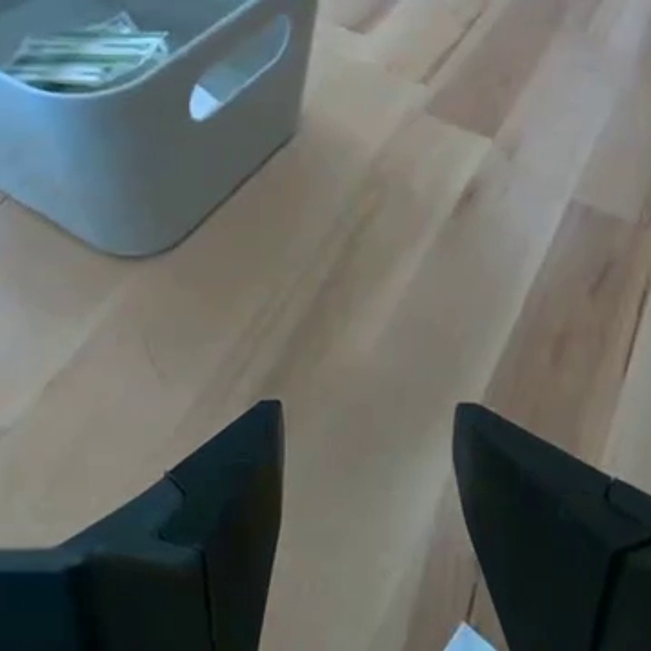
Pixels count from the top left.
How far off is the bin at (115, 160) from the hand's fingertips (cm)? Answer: 13.1
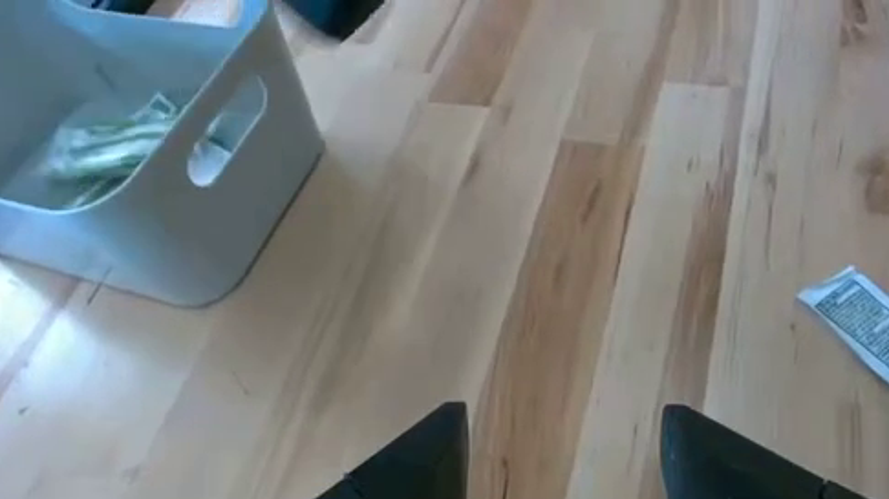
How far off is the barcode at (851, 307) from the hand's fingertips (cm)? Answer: 18.6
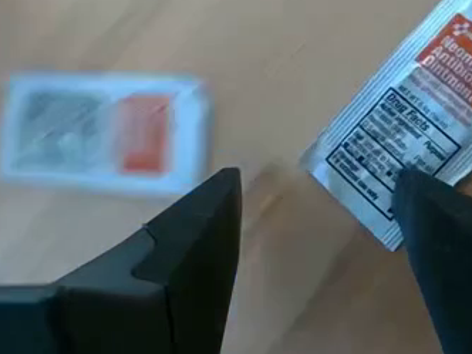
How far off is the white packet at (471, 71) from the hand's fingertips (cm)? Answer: 4.4
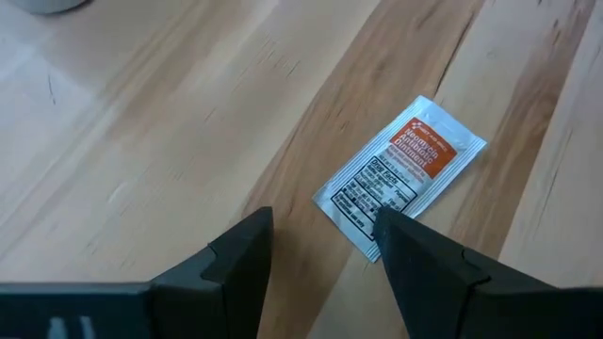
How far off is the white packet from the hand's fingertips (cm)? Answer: 3.4
